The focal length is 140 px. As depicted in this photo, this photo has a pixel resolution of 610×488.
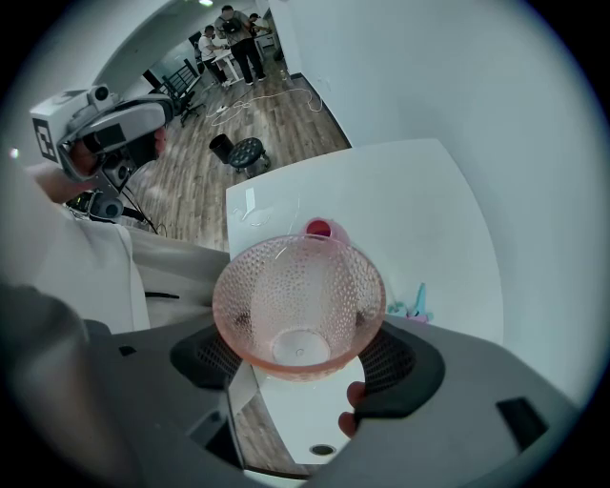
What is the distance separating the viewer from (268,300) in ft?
0.271

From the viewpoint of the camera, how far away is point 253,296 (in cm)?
8.1

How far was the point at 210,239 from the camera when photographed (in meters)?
1.240

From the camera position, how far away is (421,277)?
0.217 meters

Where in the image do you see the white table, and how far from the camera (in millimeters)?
(391, 190), 263 millimeters

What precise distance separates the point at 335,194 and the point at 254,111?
2.327m

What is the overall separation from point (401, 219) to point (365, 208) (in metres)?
0.075

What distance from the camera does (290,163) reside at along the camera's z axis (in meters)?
1.238

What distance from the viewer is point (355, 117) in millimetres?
788

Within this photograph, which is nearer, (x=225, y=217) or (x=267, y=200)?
(x=267, y=200)

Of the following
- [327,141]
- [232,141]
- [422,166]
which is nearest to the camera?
[422,166]

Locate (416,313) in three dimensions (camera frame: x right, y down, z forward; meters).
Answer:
(0.194, 0.122, 0.196)

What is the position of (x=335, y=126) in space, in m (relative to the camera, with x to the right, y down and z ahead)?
(0.339, -1.190, 1.235)

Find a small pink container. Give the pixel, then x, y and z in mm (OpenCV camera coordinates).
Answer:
(319, 231), at (15, -9, 125)

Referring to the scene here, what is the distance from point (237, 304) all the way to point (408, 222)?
304mm

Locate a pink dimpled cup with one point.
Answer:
(299,306)

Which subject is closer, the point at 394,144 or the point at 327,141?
the point at 394,144

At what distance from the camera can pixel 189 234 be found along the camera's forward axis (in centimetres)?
131.3

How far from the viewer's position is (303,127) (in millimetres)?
1317

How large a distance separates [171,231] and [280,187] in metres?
1.892
